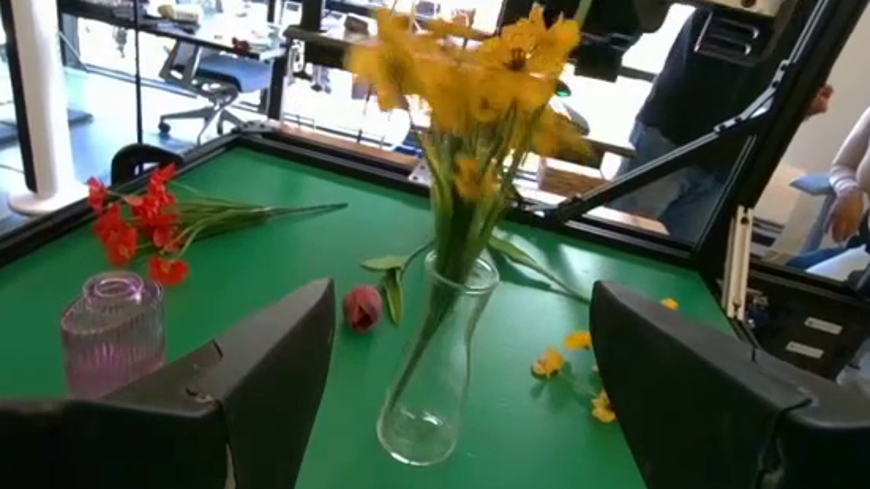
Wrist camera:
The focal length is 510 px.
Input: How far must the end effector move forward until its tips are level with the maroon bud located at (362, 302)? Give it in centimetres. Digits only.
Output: 30.5
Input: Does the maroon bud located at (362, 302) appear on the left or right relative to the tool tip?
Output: left
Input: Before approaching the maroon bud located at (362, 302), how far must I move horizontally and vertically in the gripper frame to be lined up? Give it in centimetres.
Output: left 5.1 and down 16.7
